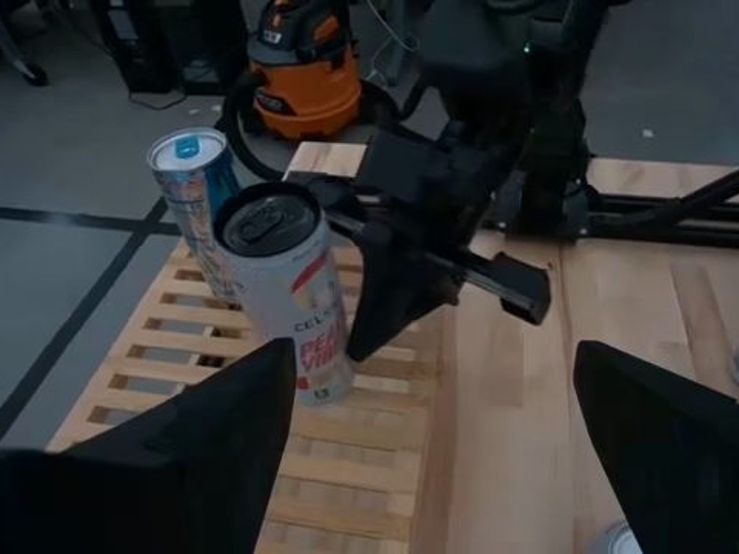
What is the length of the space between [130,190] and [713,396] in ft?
8.594

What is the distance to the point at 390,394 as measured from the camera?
0.352 metres

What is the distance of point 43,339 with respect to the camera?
1.800 m

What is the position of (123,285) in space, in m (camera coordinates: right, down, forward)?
(-0.930, 0.033, 1.951)

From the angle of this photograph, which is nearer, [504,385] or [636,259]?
[504,385]

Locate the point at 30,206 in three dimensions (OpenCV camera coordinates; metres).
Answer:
(-1.538, -0.318, 2.352)

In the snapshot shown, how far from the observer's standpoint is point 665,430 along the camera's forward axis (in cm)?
7.5

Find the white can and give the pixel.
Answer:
(291, 293)

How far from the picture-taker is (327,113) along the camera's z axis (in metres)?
2.350

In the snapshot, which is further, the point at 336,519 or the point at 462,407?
the point at 462,407

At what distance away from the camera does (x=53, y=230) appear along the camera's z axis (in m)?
2.221

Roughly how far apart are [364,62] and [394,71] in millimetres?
229

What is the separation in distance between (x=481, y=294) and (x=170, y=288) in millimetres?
363

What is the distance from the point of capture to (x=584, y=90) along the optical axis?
262.5 cm

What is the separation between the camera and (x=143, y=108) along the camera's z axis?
2.924 meters

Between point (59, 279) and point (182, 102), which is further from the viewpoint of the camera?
point (182, 102)

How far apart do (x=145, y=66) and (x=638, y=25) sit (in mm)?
3095

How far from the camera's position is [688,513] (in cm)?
7.0
